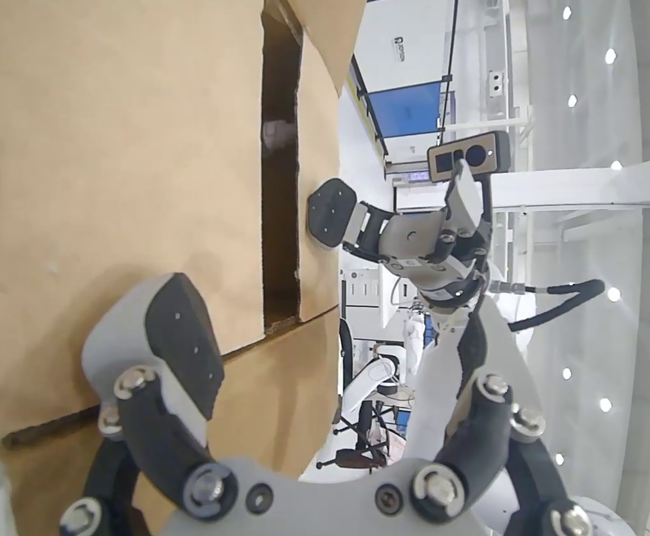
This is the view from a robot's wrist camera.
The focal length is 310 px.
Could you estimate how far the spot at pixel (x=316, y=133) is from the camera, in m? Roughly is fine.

0.27 meters

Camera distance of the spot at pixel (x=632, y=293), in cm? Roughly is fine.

441 centimeters

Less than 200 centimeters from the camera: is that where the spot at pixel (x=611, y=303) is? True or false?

False

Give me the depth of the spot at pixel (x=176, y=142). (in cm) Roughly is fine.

12 centimeters

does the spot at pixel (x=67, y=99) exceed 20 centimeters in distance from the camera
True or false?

False

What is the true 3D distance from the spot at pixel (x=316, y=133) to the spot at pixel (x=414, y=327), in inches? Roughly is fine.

69 inches

